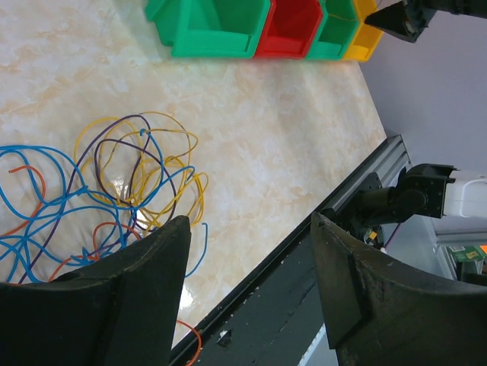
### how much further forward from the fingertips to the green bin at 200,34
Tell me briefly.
That'd be 237 millimetres.

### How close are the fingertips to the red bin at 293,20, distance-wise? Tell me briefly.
My estimate: 409 millimetres.

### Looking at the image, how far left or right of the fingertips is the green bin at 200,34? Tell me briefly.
Roughly 53 millimetres left.

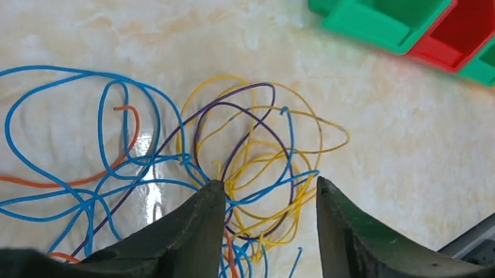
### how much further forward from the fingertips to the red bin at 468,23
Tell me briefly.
That'd be 307 millimetres.

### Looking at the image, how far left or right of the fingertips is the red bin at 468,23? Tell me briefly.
Roughly 234 millimetres right.

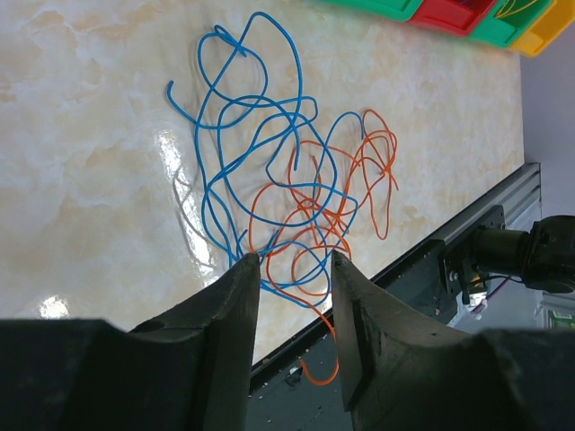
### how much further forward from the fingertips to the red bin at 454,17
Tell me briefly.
That'd be 310 millimetres.

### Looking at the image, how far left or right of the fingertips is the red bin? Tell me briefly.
Roughly 164 millimetres right.

